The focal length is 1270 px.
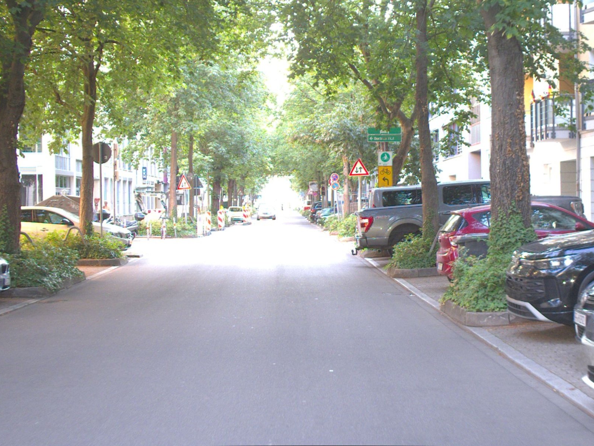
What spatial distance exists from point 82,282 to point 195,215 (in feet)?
158

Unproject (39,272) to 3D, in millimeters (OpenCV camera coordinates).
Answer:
(-4718, 910, 23369)

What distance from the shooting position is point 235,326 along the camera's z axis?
16210mm

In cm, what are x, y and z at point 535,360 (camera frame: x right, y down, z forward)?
(237, 135, 1260)

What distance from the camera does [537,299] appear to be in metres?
13.9

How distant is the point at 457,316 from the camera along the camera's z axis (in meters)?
17.8

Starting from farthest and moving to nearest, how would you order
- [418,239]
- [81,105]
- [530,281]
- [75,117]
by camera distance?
[81,105] > [75,117] > [418,239] > [530,281]

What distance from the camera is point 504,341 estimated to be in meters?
14.3

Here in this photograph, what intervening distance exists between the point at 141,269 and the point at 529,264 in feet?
58.9

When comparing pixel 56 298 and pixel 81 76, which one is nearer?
pixel 56 298

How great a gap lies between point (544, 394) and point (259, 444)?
3.27 meters

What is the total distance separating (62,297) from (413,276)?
7.54m

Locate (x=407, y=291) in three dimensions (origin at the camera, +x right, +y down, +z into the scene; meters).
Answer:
(1.98, 1.22, 22.77)

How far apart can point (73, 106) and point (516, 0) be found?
75.0ft

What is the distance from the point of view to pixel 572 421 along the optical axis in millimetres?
9279

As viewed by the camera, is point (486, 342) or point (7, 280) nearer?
point (486, 342)

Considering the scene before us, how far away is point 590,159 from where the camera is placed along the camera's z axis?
3796 centimetres

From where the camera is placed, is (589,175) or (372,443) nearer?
(372,443)

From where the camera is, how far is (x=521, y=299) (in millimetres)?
14562

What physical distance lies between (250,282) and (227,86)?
35454mm

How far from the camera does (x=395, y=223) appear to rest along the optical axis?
31528mm

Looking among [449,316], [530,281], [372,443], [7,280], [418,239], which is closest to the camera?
[372,443]

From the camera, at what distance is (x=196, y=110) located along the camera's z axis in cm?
5787
